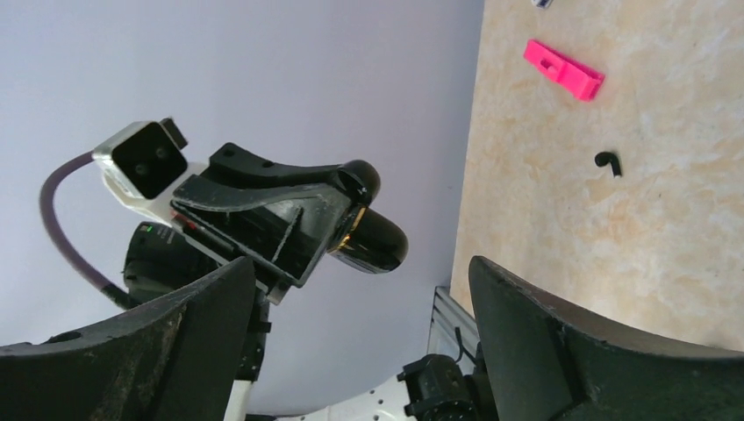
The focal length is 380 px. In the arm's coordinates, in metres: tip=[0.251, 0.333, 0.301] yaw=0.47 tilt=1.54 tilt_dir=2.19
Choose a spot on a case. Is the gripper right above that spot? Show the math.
Case: pixel (373, 240)
Where the gripper would land: right of the picture
Offset right in the picture ≈ -0.008 m
Offset up in the picture ≈ 0.015 m
Picture right, in the arm's axes = (cos(yaw), sin(yaw)) = (cos(0.47), sin(0.47)) = (0.892, 0.453)
Picture up, in the arm's axes = (-sin(yaw), cos(yaw)) = (-0.453, 0.892)
Move = offset right × picture right + offset up × picture up = -0.008 × (0.892, 0.453) + 0.015 × (-0.453, 0.892) = (-0.014, 0.010) m
New position = tip + move = (0.251, 0.333) + (-0.014, 0.010) = (0.237, 0.343) m
Distance to move = √((-0.014)² + 0.010²) = 0.017 m
Lined up (within 0.02 m)? 0.017 < 0.02, so yes
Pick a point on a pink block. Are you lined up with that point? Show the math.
Pink block: pixel (565, 68)
Where the gripper would land: right of the picture
Offset right in the picture ≈ -0.094 m
Offset up in the picture ≈ 0.308 m
Picture right, in the arm's axes = (cos(yaw), sin(yaw)) = (cos(0.47), sin(0.47)) = (0.892, 0.453)
Picture up, in the arm's axes = (-sin(yaw), cos(yaw)) = (-0.453, 0.892)
Move = offset right × picture right + offset up × picture up = -0.094 × (0.892, 0.453) + 0.308 × (-0.453, 0.892) = (-0.223, 0.232) m
New position = tip + move = (0.251, 0.333) + (-0.223, 0.232) = (0.028, 0.565) m
Distance to move = √((-0.223)² + 0.232²) = 0.322 m
Lined up (within 0.02 m)? 0.322 ≥ 0.02, so no
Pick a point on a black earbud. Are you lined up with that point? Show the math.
Black earbud: pixel (602, 159)
Where the gripper would land: right of the picture
Offset right in the picture ≈ -0.101 m
Offset up in the picture ≈ 0.181 m
Picture right, in the arm's axes = (cos(yaw), sin(yaw)) = (cos(0.47), sin(0.47)) = (0.892, 0.453)
Picture up, in the arm's axes = (-sin(yaw), cos(yaw)) = (-0.453, 0.892)
Move = offset right × picture right + offset up × picture up = -0.101 × (0.892, 0.453) + 0.181 × (-0.453, 0.892) = (-0.172, 0.116) m
New position = tip + move = (0.251, 0.333) + (-0.172, 0.116) = (0.079, 0.449) m
Distance to move = √((-0.172)² + 0.116²) = 0.207 m
Lined up (within 0.02 m)? 0.207 ≥ 0.02, so no
